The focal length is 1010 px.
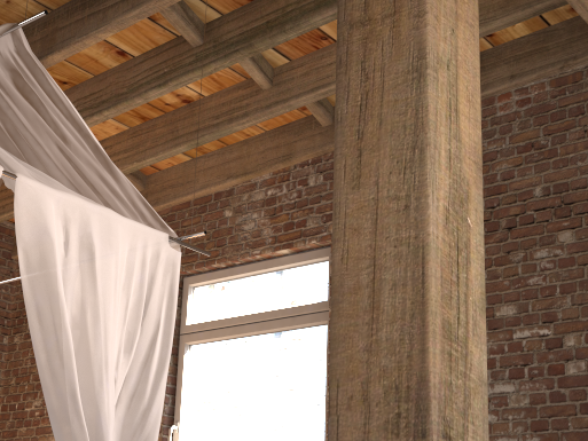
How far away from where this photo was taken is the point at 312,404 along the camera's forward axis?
585 centimetres

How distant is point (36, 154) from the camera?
4165 millimetres

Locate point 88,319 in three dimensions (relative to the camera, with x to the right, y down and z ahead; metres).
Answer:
(-0.77, 0.37, 3.75)

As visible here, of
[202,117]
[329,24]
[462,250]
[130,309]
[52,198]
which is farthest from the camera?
[202,117]

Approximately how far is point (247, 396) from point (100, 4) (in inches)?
100

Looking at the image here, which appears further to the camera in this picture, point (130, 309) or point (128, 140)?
point (128, 140)

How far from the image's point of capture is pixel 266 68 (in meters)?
5.70

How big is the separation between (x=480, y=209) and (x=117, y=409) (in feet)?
6.05

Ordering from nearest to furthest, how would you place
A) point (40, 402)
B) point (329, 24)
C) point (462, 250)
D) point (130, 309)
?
point (462, 250) → point (130, 309) → point (329, 24) → point (40, 402)

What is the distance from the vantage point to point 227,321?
6431 mm

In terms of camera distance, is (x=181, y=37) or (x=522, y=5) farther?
(x=181, y=37)

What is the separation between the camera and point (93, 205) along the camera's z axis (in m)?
3.86

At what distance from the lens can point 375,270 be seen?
8.13 ft

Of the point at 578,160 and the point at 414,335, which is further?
the point at 578,160

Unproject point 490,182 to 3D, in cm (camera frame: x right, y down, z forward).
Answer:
(104, -20, 546)

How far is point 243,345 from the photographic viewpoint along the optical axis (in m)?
6.31

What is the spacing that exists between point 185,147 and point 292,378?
154 cm

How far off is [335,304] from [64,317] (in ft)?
4.73

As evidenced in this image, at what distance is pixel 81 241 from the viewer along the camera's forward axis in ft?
12.5

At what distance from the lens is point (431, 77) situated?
2.57m

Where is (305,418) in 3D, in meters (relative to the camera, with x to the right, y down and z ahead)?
(0.07, 1.16, 5.85)

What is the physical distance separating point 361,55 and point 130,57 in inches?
125

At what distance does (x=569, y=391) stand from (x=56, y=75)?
3.30 metres
